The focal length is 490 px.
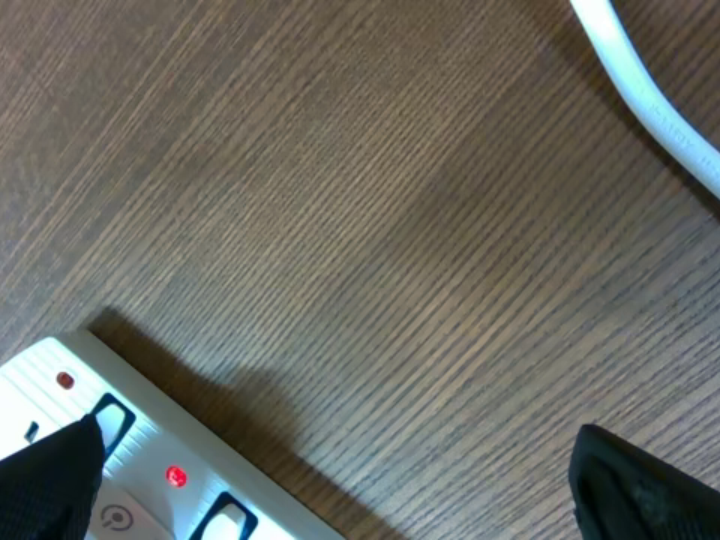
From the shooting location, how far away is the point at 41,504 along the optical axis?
0.074 meters

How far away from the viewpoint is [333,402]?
0.162m

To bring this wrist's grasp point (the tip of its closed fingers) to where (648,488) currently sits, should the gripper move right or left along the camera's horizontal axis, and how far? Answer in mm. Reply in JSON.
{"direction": "right", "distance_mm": 48}

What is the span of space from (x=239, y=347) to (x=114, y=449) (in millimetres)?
52

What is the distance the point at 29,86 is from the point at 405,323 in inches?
7.10

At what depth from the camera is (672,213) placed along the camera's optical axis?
136 millimetres

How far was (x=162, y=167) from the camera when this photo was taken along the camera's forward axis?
0.579 ft

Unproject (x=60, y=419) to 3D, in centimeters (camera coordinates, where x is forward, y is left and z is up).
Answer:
(16.4, 10.4, -5.2)

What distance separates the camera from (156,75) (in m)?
0.176

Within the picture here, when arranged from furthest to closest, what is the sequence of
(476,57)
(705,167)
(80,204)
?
(80,204), (476,57), (705,167)

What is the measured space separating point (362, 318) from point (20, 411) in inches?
5.01

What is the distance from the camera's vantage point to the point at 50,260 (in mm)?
192

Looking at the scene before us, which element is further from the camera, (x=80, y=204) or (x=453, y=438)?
(x=80, y=204)

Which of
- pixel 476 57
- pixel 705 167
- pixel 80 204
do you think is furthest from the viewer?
pixel 80 204

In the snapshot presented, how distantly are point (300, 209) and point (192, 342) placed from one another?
64 mm

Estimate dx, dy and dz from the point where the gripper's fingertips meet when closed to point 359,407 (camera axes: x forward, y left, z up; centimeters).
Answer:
(6.5, -0.4, -1.0)

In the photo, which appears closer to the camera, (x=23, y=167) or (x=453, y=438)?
(x=453, y=438)

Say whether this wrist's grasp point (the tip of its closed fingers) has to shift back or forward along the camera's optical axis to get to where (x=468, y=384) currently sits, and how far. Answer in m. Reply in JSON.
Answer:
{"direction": "forward", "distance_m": 0.056}

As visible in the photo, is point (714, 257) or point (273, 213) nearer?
point (714, 257)

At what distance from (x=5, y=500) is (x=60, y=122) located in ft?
0.554

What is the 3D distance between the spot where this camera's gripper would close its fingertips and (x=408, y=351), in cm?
6.4

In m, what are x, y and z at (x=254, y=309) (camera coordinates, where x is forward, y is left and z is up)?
(0.168, 0.037, -0.014)

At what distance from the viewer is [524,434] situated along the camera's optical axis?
147 mm

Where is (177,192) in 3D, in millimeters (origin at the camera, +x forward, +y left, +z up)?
(175, 67, 28)

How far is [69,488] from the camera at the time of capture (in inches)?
3.17

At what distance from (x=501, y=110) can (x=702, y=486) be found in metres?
0.109

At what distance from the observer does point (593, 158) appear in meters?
0.140
